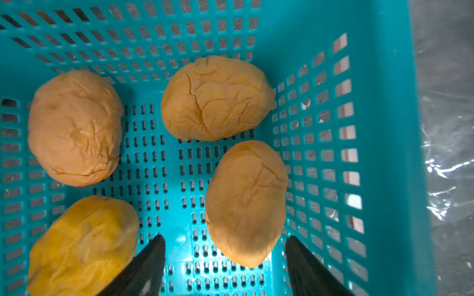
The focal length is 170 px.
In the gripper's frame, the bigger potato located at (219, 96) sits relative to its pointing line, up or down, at 0.067 m up.
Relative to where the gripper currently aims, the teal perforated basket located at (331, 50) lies 0.054 m to the right and 0.092 m up.
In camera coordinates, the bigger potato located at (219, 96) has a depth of 0.115 m.
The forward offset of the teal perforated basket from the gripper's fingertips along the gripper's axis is 0.039 m.
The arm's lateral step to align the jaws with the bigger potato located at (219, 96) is 0.007 m to the left.
